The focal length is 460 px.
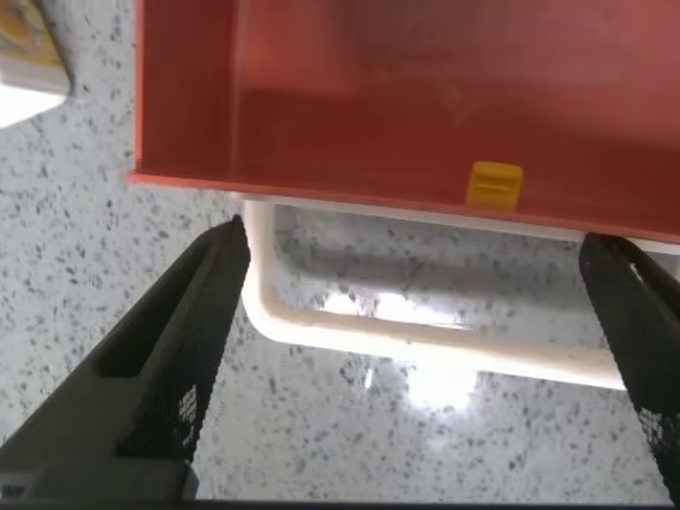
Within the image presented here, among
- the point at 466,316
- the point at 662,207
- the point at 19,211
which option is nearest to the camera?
the point at 662,207

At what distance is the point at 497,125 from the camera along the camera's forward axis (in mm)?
154

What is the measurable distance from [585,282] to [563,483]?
13.3cm

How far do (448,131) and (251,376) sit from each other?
0.442 feet

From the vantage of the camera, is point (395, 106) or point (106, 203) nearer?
point (395, 106)

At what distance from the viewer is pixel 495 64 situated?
0.497ft

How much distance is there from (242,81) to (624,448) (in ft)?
0.71

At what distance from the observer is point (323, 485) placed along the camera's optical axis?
216 mm

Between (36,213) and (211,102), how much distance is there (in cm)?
10.8

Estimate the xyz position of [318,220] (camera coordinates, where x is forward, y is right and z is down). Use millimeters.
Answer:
(189, -8, -14)

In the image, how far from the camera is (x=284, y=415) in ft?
0.69

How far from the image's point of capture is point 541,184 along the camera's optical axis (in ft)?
0.50

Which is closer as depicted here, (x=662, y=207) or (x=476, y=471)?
(x=662, y=207)

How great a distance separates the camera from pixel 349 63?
15.8 cm

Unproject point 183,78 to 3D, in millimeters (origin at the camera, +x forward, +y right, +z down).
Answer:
(142, -46, -53)

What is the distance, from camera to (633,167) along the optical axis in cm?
14.8

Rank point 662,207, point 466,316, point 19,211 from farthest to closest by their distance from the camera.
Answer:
point 19,211, point 466,316, point 662,207

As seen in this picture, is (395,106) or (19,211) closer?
(395,106)

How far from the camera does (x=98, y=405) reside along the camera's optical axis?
69 millimetres

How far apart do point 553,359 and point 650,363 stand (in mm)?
65

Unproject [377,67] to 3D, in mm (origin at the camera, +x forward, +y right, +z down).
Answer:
(157, 13, -64)

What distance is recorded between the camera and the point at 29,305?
21.9 cm

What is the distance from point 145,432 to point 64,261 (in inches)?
6.71
